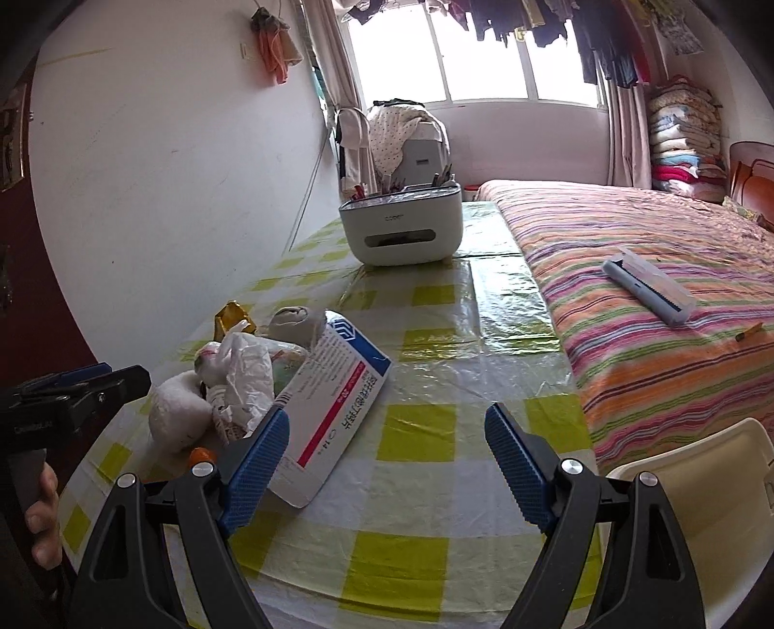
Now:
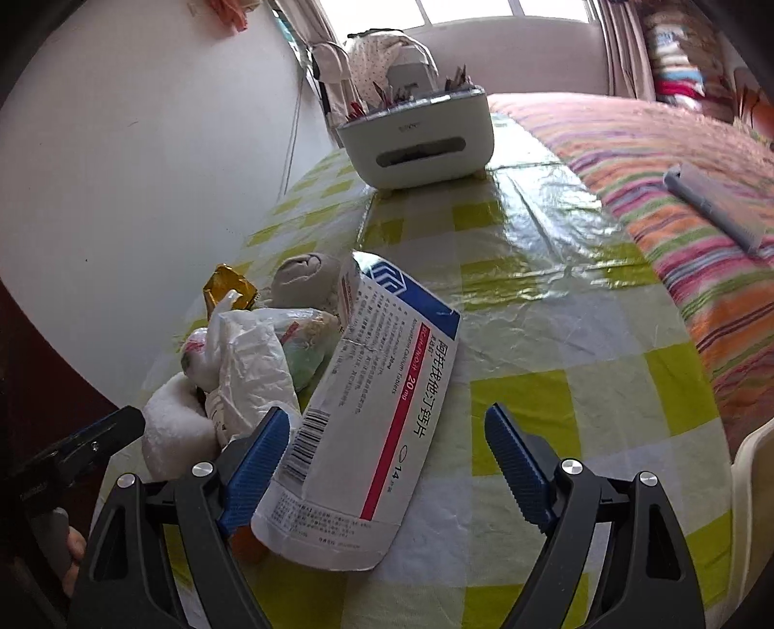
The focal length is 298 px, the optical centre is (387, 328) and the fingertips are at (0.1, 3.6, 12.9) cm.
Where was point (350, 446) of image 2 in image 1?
[299, 417]
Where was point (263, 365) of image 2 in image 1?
[258, 369]
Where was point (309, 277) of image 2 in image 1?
[297, 323]
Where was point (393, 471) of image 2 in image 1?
[323, 443]
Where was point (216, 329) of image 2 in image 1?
[229, 342]
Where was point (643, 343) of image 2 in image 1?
[526, 393]
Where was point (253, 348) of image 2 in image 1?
[254, 356]
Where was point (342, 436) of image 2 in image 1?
[295, 410]
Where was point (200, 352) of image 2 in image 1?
[211, 357]
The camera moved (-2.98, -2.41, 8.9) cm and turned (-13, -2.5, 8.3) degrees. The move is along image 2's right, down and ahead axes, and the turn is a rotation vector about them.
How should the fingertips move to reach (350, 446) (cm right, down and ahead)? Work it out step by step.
In image 1: (299, 417)
Lens distortion: small
Corrected for the turn = (299, 417) rotated by (13, 2.5, -8.3) degrees = (325, 357)
Disparity in y = 357 - 446 = -89 px
Pixels from centre = 357 - 328 = 29 px
Depth = (focal length × move down - pixels from centre × move ahead) / disparity = (298 × (-2.41) - 29 × 8.9) / (-89) = (-718.18 - 258.1) / (-89) = -976.28 / (-89) = 11.0 cm
Right of the camera ≈ -1.4 cm
Down from the camera ≈ 4.6 cm
Offset = (right, down, depth) - fingertips = (-1.4, 4.6, 11.0) - (0.1, 3.6, 12.9) = (-1.5, 1.0, -1.9) cm
Between the fingers? yes
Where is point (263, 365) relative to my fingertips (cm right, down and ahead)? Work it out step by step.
In image 1: (258, 369)
Lens distortion: too large to triangulate
Depth ≈ 14.3 cm
Right of the camera ≈ -6.3 cm
Down from the camera ≈ 1.9 cm
Offset = (right, down, depth) - fingertips = (-6.3, 1.9, 14.3) - (0.1, 3.6, 12.9) = (-6.4, -1.7, 1.4) cm
Between the fingers? no
